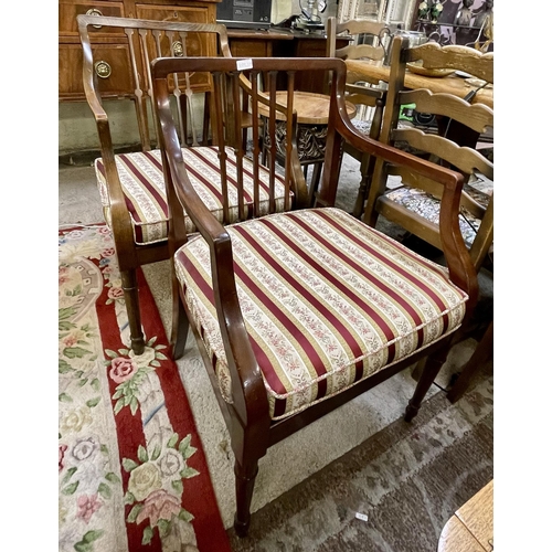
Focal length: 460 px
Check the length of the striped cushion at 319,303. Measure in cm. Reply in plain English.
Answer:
Best guess, 51 cm.
